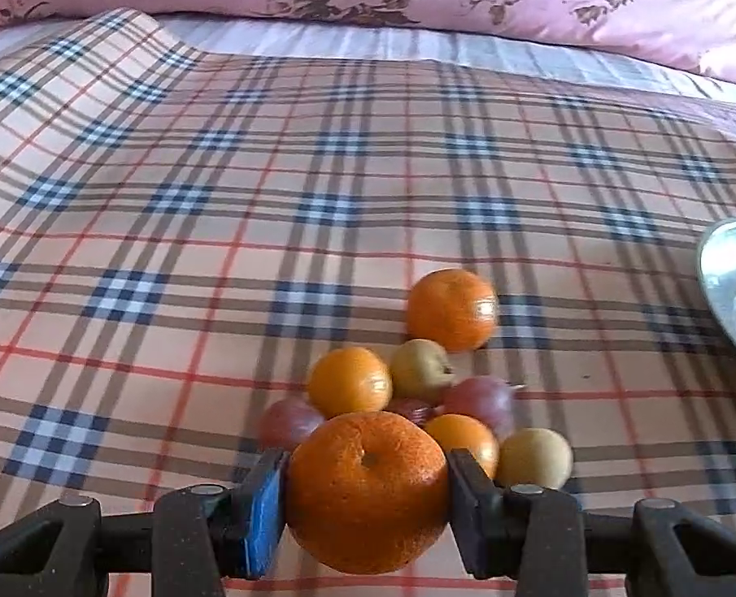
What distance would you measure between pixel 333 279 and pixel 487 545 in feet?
0.772

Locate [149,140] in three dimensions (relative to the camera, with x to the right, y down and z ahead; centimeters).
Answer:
(-17.6, -12.7, 45.4)

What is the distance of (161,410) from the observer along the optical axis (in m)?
0.250

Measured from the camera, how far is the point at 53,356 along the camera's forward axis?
0.870ft

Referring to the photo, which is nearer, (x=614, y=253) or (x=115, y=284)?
(x=115, y=284)

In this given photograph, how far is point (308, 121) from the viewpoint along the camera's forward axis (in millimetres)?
488

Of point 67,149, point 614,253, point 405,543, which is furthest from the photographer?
point 67,149

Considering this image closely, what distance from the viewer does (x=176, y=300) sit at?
0.304m

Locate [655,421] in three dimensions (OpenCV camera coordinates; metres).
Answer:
(0.131, 0.055, 0.250)

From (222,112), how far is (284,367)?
31.6 centimetres

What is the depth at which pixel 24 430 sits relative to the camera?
23.0cm

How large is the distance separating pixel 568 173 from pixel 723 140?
195 mm

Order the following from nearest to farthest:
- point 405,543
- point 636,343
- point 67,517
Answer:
point 67,517 < point 405,543 < point 636,343

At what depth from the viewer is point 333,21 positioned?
0.773m

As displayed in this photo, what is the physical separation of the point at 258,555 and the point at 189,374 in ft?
0.581

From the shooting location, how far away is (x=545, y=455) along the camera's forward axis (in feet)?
0.699

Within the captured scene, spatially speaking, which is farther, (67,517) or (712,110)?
(712,110)

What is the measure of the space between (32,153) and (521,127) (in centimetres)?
39.1

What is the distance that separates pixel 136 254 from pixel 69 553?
278 millimetres

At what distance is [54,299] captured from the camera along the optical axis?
296 millimetres

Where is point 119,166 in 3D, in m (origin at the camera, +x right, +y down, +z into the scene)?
(-0.185, -0.099, 0.418)

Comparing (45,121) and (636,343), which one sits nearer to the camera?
(636,343)

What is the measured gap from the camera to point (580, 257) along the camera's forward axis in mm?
345
